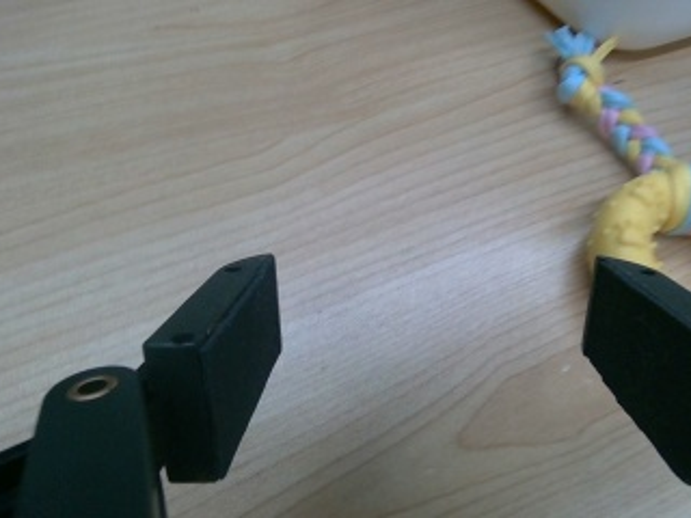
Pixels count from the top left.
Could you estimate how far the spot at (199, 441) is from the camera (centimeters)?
The camera is 7.2 cm from the spot at (199, 441).

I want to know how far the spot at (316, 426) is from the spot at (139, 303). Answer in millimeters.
I get 70 mm.

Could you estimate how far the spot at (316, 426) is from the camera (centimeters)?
Depth: 13.3 cm.

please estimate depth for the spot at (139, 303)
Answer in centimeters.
15.5 cm or so.

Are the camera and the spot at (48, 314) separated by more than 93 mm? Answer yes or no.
Yes

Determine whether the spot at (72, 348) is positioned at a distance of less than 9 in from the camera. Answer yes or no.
Yes

